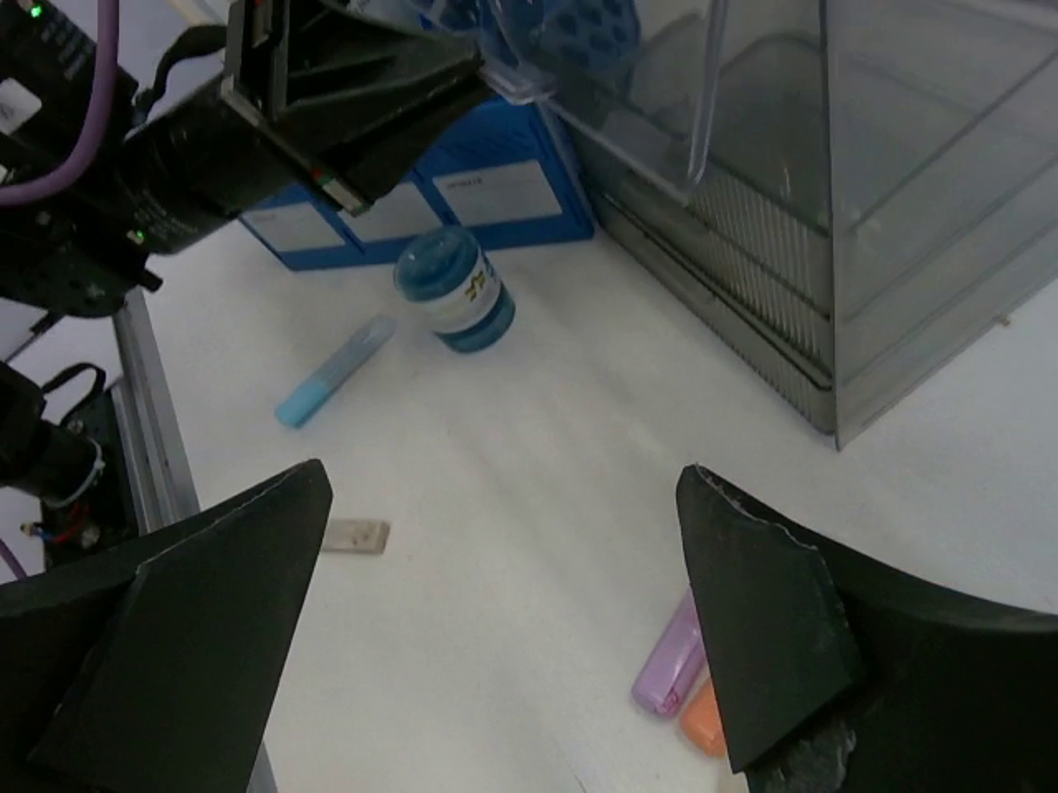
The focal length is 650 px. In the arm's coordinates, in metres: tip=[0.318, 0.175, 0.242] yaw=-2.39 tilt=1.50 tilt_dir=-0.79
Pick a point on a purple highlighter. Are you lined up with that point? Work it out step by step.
Purple highlighter: at (678, 663)
Spot straight below the gripper: (674, 671)
Gap right in the image ≈ 0.002 m
Gap up in the image ≈ 0.004 m
Image right, in the arm's axes = (cos(yaw), sin(yaw)) = (cos(-2.39), sin(-2.39)) = (-0.731, -0.683)
Image up, in the arm's axes = (-sin(yaw), cos(yaw)) = (0.683, -0.731)
Move = gap right · image right + gap up · image up = 0.002 · (-0.731, -0.683) + 0.004 · (0.683, -0.731) = (0.001, -0.004) m
New position = tip + move = (0.318, 0.175) + (0.001, -0.004) = (0.319, 0.171) m
Distance to move = √(0.001² + (-0.004)²) = 0.004 m
Lined up (within 0.02 m)? 0.004 < 0.02, so yes
